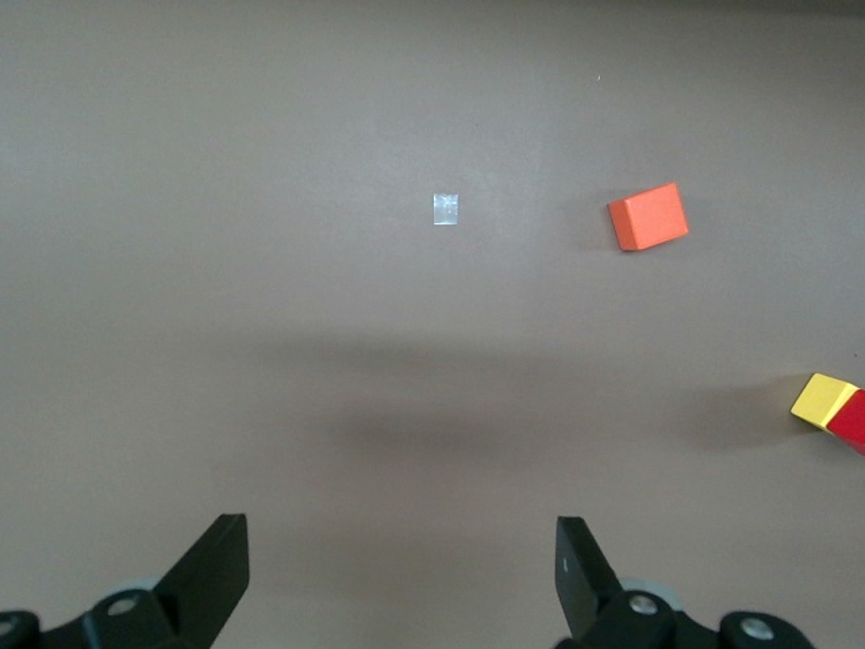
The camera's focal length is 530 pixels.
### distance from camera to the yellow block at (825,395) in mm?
525 millimeters.

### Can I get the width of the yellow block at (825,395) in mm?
39 millimeters.

